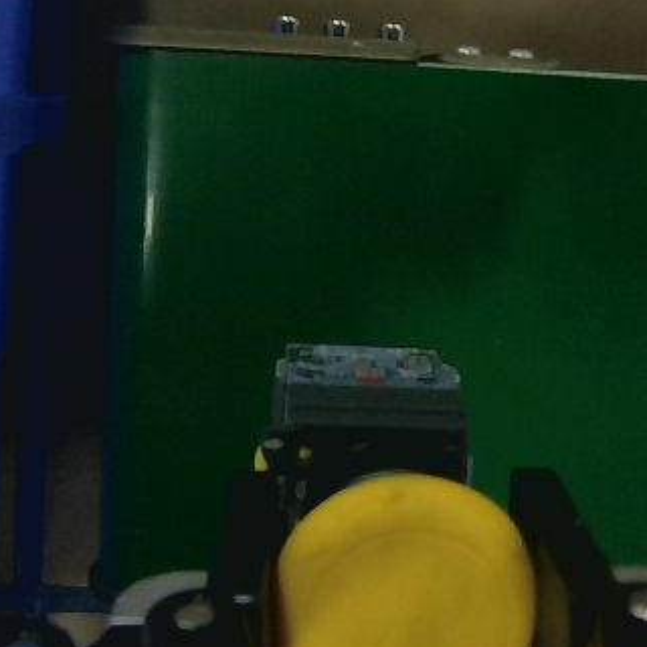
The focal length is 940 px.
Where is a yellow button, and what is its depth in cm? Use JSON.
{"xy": [405, 575], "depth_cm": 13.4}
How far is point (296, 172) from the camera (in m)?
0.25
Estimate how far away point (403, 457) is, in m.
0.17
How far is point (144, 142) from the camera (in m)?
0.24
